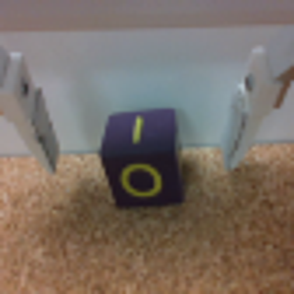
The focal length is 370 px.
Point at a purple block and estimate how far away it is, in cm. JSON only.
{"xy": [141, 155], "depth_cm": 16.3}
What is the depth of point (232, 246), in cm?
15.8
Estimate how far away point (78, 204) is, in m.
0.191
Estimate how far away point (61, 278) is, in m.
0.159
